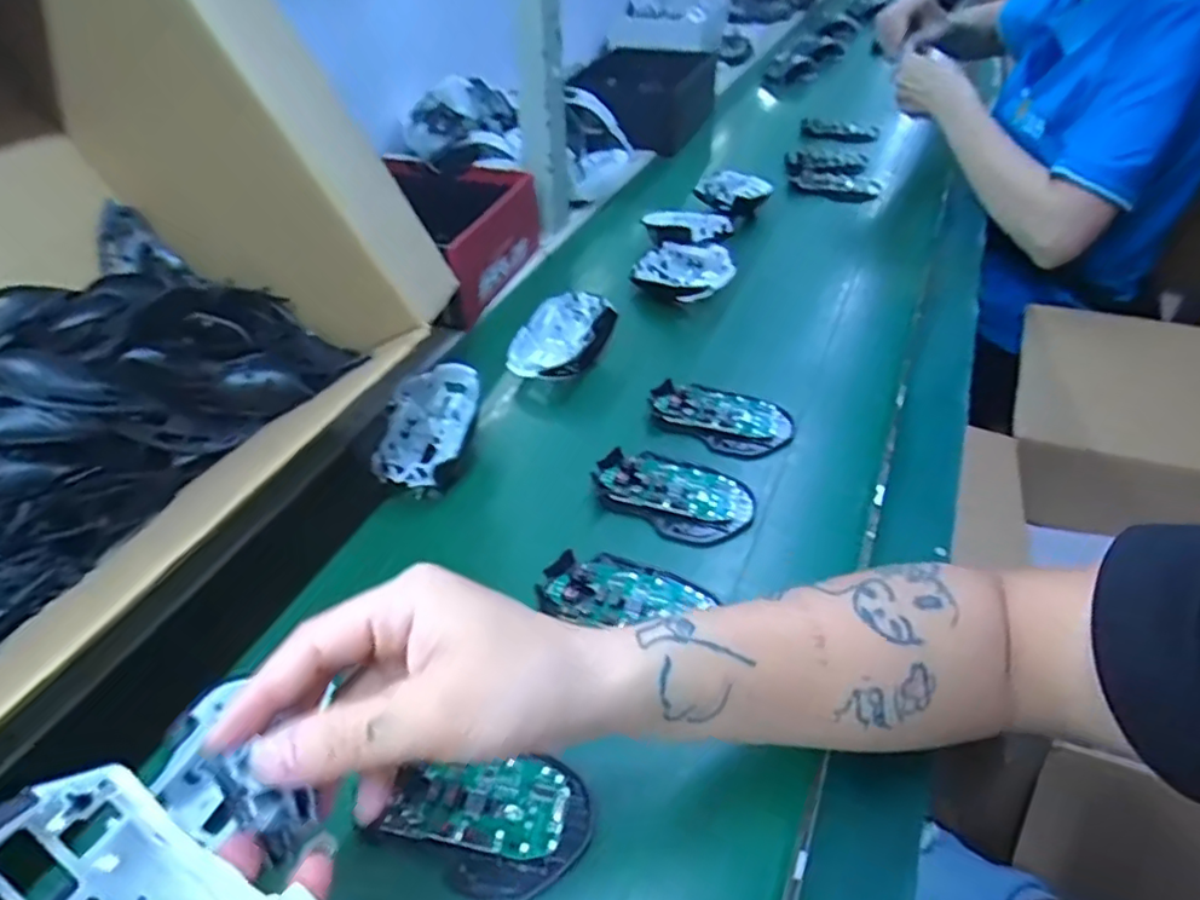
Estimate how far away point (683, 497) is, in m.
0.50
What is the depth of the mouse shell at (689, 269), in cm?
71.0
